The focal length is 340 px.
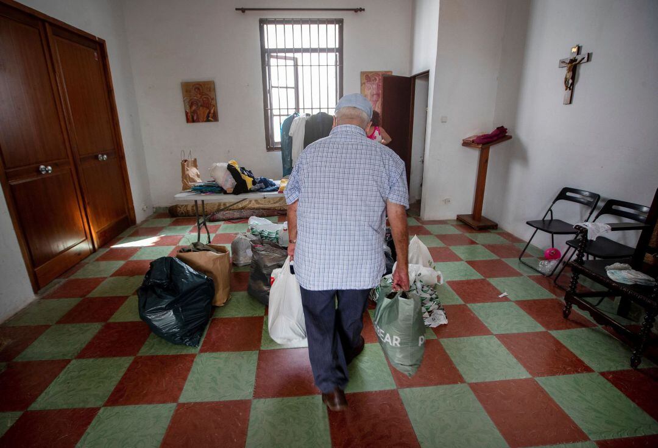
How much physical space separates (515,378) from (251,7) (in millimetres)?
5578

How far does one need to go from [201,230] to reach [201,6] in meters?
3.28

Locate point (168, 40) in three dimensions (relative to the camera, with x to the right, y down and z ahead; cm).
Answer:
(-238, -272, 500)

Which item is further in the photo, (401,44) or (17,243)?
(401,44)

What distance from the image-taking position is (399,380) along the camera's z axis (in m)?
1.97

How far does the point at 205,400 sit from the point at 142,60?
5112 millimetres

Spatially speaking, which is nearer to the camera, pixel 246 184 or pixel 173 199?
pixel 246 184

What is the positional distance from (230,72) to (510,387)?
5303 millimetres

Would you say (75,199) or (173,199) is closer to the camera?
(75,199)

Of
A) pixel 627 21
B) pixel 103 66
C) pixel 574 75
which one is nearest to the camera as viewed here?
pixel 627 21

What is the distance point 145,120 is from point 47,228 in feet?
8.84

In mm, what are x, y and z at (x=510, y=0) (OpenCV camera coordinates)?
(2249, -2765, 4168)

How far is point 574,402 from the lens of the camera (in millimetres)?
1808

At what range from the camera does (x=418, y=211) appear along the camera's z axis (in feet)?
17.7

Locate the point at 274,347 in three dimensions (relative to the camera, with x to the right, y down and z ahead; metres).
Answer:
(-0.36, 0.82, 2.25)

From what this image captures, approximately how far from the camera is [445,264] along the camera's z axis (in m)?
3.49

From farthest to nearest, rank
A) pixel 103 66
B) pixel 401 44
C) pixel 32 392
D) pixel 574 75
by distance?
pixel 401 44 > pixel 103 66 > pixel 574 75 > pixel 32 392

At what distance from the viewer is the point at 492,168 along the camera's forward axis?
4.68 m

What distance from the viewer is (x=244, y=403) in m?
1.82

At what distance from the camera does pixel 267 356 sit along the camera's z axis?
217 cm

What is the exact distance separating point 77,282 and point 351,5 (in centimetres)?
510

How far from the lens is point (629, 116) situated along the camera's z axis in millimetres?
2766

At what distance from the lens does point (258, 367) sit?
207 centimetres
